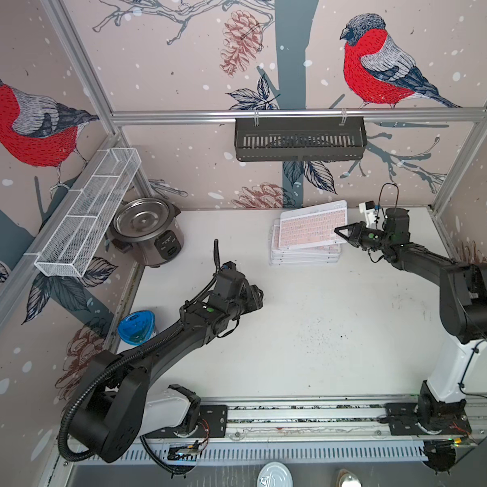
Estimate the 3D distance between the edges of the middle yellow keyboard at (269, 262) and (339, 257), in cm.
24.8
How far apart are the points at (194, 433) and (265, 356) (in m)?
0.250
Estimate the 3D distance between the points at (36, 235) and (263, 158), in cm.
61.7
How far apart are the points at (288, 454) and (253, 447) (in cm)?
8.5
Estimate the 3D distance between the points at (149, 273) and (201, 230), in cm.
24.5
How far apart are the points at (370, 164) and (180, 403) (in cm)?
97.6
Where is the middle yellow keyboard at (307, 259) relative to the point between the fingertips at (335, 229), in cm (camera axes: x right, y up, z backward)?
-8.0, -10.5, -11.3
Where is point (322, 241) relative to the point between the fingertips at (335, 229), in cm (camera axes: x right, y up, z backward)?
-3.6, -3.7, -1.8
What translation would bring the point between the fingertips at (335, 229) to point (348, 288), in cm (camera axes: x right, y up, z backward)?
5.7, -19.9, -5.6
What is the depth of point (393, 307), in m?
0.953
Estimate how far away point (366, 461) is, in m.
0.692
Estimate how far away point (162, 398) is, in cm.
57.3
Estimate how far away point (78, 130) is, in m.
0.839
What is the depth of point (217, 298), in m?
0.678
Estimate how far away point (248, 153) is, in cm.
92.9
